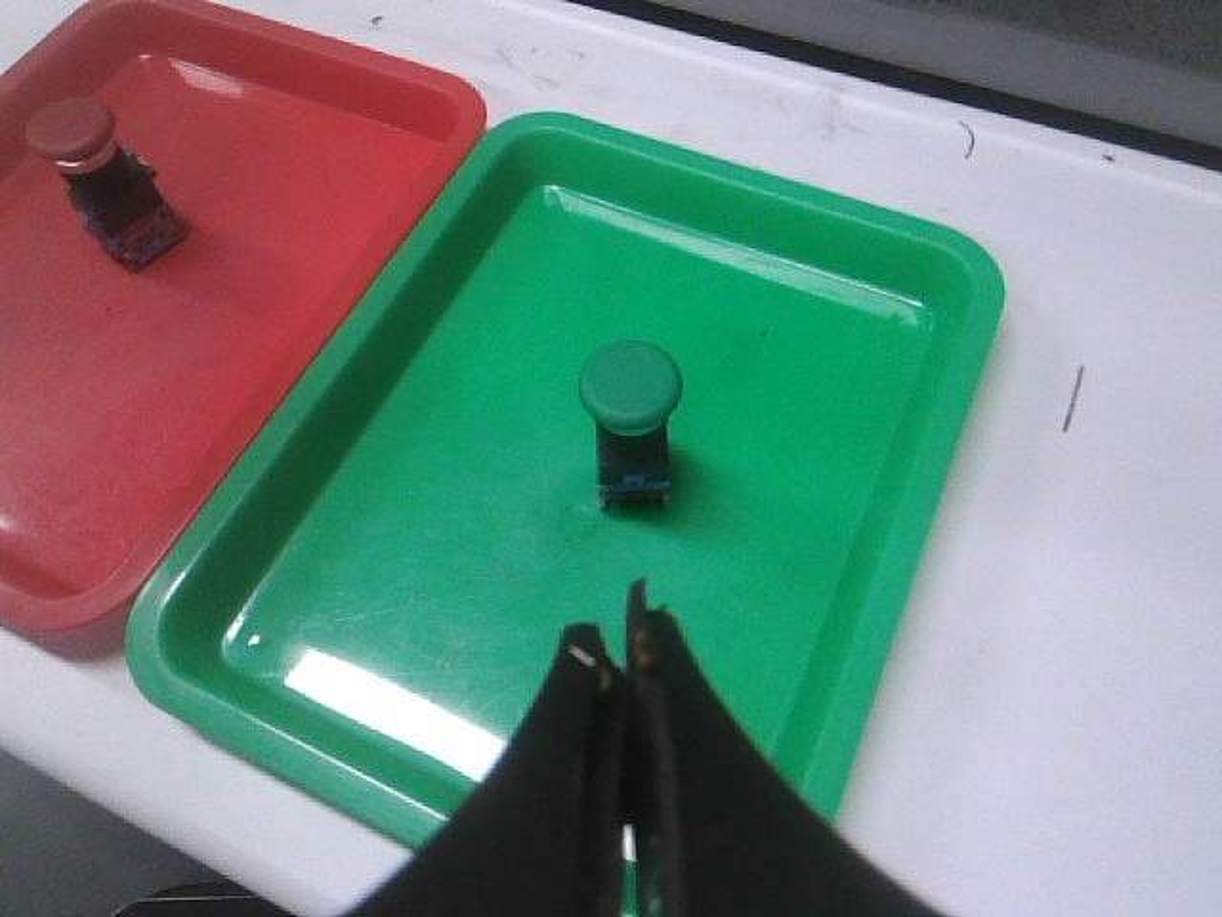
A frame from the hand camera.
The span of the green button from edge to edge is 3.6 centimeters.
Of the green tray at [354, 619] and the red tray at [298, 148], nearest the camera position is the green tray.
Measured in 3D, the distance from the green tray at [354, 619] to the red tray at [298, 148] is 27.3 centimeters.
